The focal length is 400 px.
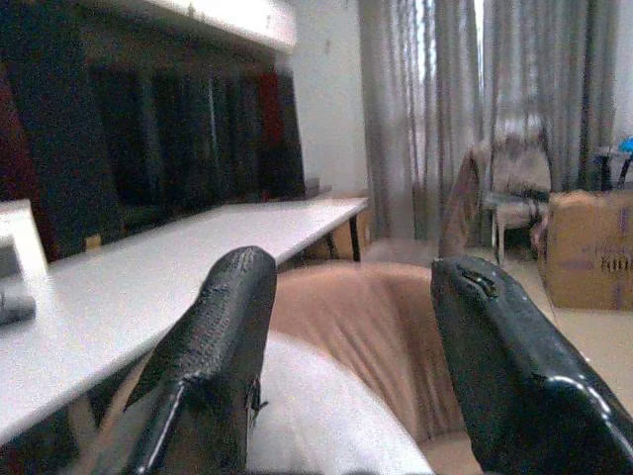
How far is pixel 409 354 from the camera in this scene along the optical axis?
0.771m

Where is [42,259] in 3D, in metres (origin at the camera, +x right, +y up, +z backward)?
(-0.773, -0.063, -1.125)

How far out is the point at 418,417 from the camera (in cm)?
76.3

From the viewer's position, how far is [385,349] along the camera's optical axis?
74.8 cm

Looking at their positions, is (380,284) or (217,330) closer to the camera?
(217,330)

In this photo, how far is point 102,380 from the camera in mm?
523

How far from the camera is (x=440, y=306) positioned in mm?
97

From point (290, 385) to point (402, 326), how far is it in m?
0.473

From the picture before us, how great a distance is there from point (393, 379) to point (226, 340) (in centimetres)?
72.9

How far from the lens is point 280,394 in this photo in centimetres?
33.7

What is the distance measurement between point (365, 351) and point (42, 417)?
0.475 meters

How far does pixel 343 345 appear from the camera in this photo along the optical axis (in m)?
0.702

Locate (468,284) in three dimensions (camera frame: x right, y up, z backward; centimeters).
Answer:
(3.0, -0.9, -8.0)

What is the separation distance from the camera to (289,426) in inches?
11.75

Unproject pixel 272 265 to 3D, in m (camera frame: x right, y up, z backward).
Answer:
(-0.013, -0.008, -0.115)

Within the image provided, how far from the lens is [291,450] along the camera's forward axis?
27.9 cm

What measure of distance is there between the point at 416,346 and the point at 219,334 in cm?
76.8

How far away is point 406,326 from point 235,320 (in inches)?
29.76

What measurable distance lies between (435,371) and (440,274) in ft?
2.469
